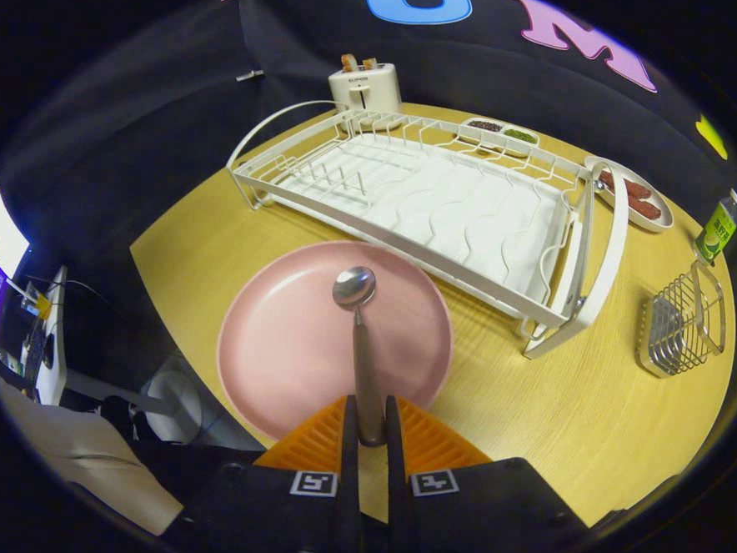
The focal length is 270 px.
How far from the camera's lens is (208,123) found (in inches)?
26.79

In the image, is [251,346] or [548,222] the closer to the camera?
[251,346]

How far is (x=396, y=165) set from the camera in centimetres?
37.0

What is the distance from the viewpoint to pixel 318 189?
1.187ft

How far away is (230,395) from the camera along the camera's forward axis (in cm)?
17.8

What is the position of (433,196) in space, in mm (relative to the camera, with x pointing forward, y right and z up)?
(316, 79, 113)

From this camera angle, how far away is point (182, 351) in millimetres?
241

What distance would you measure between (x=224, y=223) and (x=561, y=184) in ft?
1.716

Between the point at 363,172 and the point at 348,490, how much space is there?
0.400 meters

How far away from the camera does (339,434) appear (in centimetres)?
9.7

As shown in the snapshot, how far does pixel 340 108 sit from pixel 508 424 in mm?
582

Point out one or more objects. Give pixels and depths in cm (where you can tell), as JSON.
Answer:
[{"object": "wire basket", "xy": [679, 324]}, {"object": "wooden tabletop", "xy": [585, 415], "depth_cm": 13.7}, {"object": "white dish rack", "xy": [435, 199], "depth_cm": 31.1}, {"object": "spoon", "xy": [359, 333], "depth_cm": 19.2}, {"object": "pink plate", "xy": [284, 340], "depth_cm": 22.7}]

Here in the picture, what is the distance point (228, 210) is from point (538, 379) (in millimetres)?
472

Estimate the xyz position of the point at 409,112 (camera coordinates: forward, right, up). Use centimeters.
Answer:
(56.2, 9.9, 47.5)

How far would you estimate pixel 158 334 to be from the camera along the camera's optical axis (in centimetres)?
89.1

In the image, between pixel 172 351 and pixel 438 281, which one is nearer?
pixel 438 281

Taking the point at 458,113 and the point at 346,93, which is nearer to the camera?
the point at 346,93

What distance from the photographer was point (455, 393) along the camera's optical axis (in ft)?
0.590
